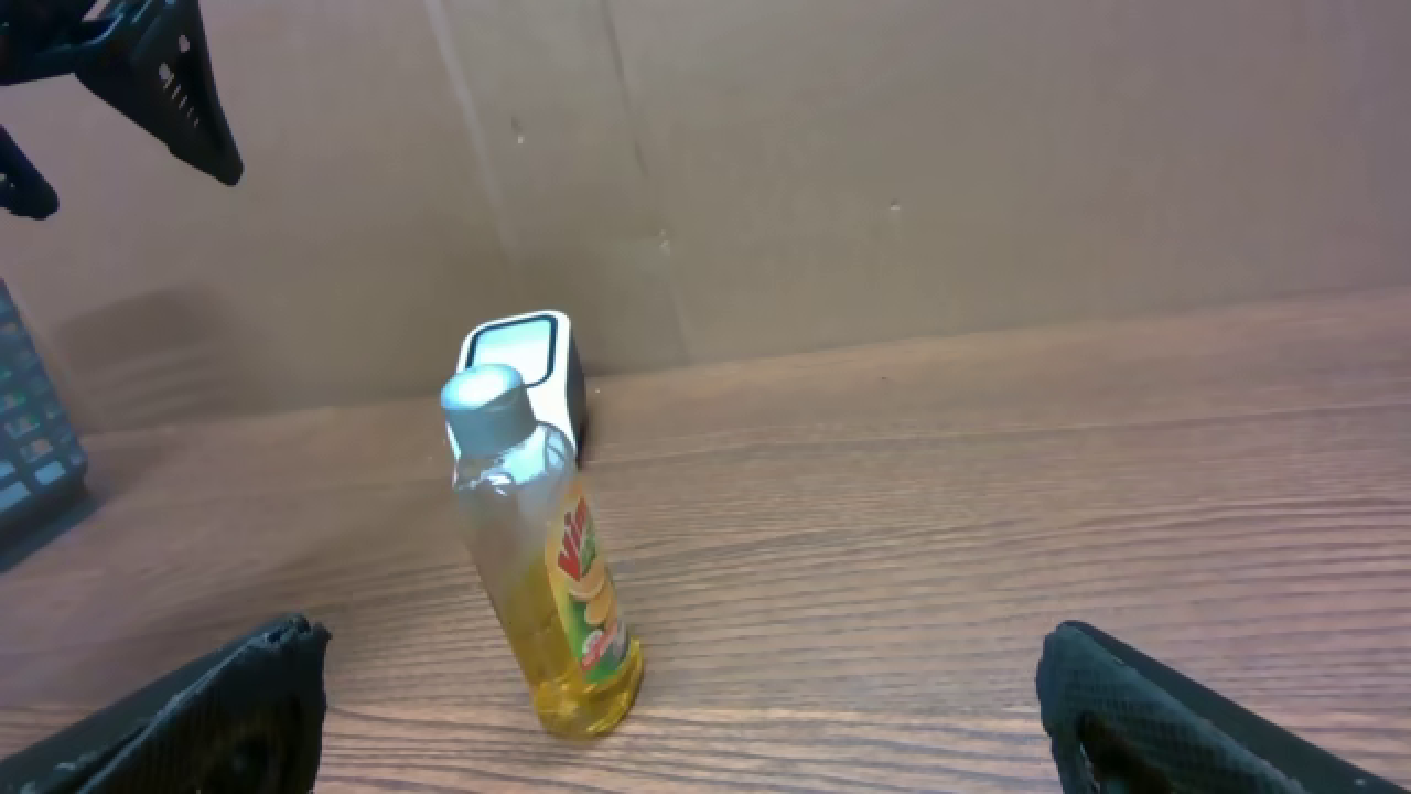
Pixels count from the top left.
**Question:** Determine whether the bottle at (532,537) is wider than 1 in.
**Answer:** yes

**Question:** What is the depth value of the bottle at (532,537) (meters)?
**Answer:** 0.267 m

